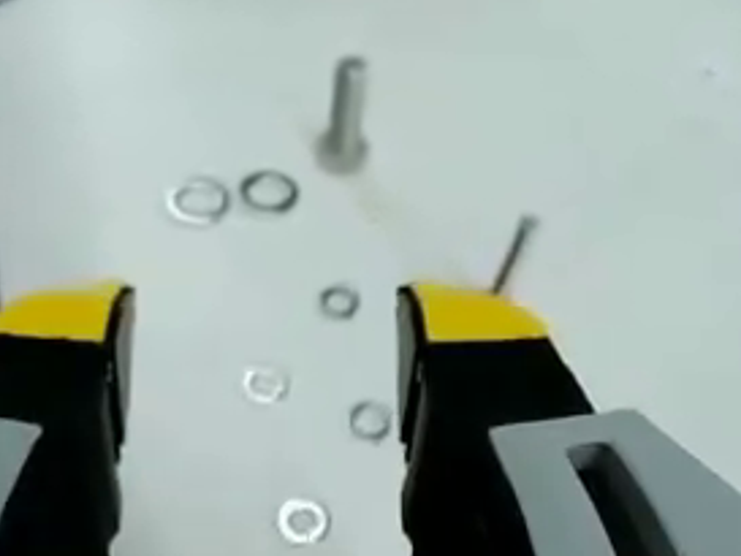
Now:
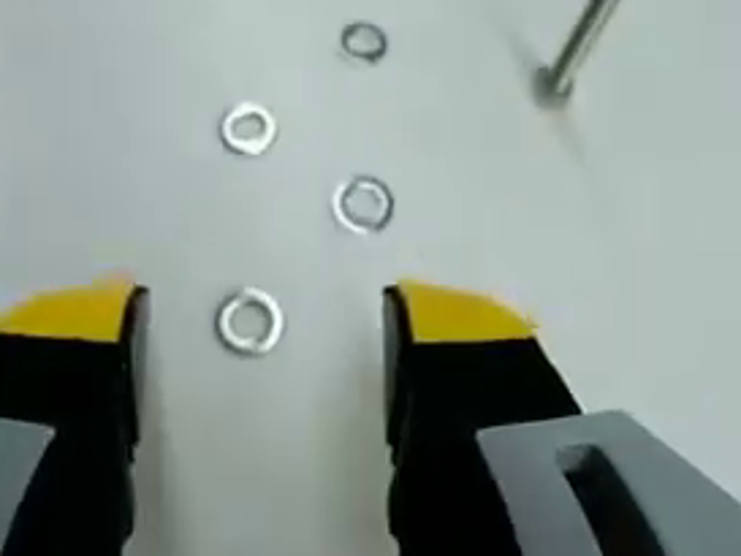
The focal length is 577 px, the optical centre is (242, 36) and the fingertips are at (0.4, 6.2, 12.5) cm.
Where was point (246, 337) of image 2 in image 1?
[301, 534]
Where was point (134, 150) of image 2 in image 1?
[175, 412]
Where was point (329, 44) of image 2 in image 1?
[311, 308]
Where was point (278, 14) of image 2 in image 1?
[263, 289]
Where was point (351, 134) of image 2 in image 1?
[345, 373]
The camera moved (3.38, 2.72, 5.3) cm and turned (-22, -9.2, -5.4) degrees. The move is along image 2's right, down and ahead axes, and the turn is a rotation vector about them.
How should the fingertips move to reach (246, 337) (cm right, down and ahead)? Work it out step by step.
Match in image 1: (301, 534)
Lens distortion: noticeable, but triangulation still works here
With the camera's turn undone = (301, 534) rotated by (22, 9.2, 5.4) degrees = (346, 245)
Disparity in x = 346 - 246 = 100 px
Pixels from centre = 346 - 242 = 104 px
Depth = (focal length × move right - pixels from centre × move ahead) / disparity = (577 × 3.38 - 104 × 5.3) / 100 = (1950.26 - 551.2) / 100 = 1399.06 / 100 = 14.0 cm
Right of the camera ≈ 0.1 cm
Down from the camera ≈ 8.1 cm
From the fingertips = (right, down, depth) - fingertips = (0.1, 8.1, 14.0) - (0.4, 6.2, 12.5) = (-0.3, 1.9, 1.5) cm
Between the fingers? no
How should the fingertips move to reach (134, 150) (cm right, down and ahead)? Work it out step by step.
Match in image 1: (175, 412)
Lens distortion: too large to triangulate
Depth ≈ 18.4 cm
Right of the camera = (x - centre x) × depth / focal length = (134 - 242) × 18.4 / 577 = -3.4 cm
Down from the camera = (y - centre y) × depth / focal length = (150 - 36) × 18.4 / 577 = 3.6 cm
From the fingertips = (right, down, depth) - fingertips = (-3.4, 3.6, 18.4) - (0.4, 6.2, 12.5) = (-3.8, -2.6, 5.9) cm
Between the fingers? no
